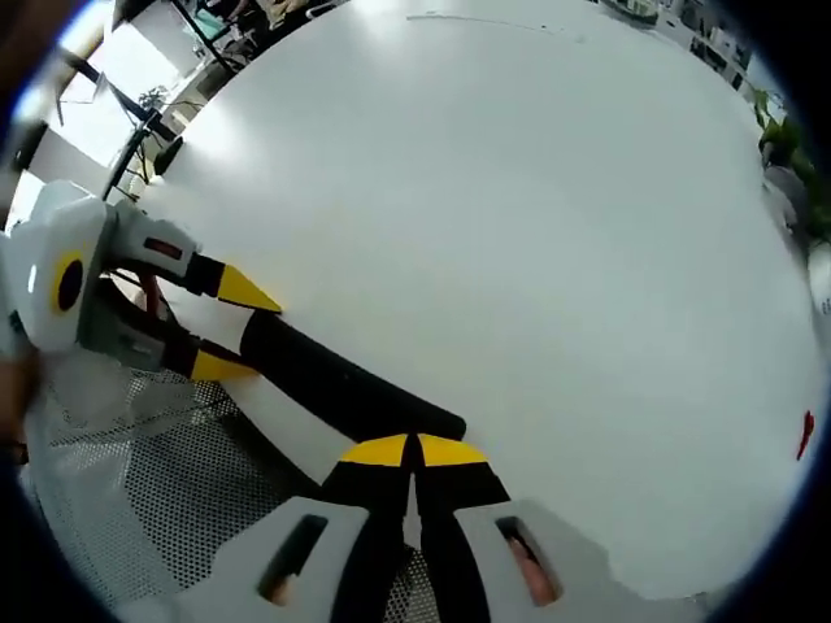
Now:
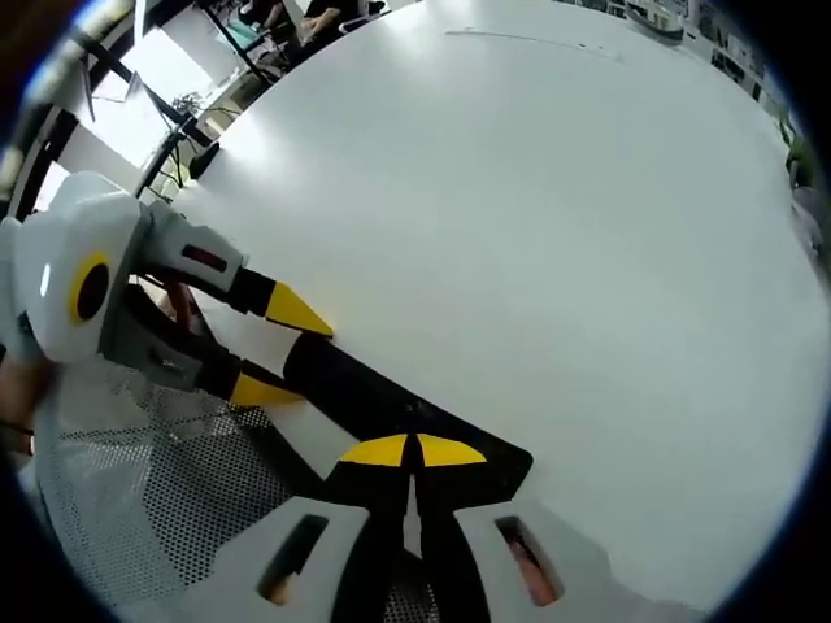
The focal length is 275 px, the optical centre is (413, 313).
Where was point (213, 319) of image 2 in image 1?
[175, 304]
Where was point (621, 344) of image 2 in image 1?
[570, 311]
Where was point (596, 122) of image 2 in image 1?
[551, 99]
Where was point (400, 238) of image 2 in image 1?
[348, 216]
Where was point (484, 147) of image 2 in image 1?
[434, 125]
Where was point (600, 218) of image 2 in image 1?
[548, 189]
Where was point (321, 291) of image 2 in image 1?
[275, 272]
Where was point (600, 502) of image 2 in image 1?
[560, 472]
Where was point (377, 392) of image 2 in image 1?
[328, 366]
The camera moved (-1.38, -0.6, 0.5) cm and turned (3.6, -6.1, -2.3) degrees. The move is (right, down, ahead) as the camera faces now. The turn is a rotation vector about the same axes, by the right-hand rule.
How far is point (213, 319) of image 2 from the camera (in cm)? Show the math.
Match in image 1: (175, 304)
Lens distortion: too large to triangulate
Depth ≈ 22.1 cm
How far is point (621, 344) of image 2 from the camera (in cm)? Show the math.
Match in image 1: (570, 311)
Lens distortion: too large to triangulate
Depth ≈ 11.7 cm
